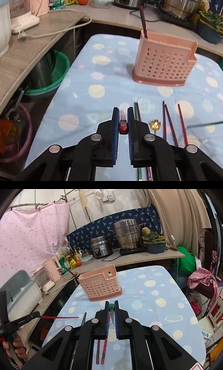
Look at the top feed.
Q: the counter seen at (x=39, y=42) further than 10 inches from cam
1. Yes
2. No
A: 1
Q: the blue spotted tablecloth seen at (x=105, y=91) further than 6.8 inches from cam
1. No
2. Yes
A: 2
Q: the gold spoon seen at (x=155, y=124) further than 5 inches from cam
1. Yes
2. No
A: 1
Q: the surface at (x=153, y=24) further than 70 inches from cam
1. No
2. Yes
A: 1
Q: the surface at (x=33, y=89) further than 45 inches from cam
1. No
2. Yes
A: 1
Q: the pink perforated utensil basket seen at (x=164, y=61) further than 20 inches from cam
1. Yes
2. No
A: 2
